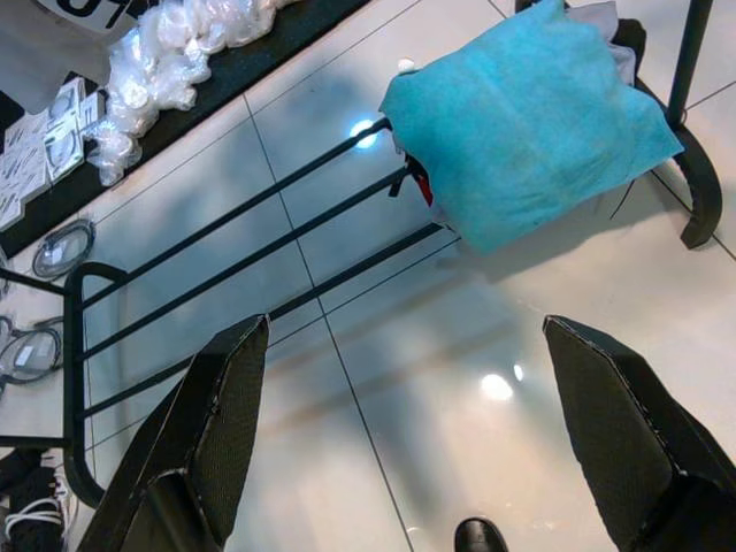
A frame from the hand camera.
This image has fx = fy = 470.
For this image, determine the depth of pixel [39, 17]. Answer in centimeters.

41.0cm.

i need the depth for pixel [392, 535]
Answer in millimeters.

632mm.

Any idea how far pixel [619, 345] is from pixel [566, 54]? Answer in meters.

0.592m.

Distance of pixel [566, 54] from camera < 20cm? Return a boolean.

False

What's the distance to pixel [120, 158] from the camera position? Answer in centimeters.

111.9cm.

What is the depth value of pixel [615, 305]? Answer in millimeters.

629mm.

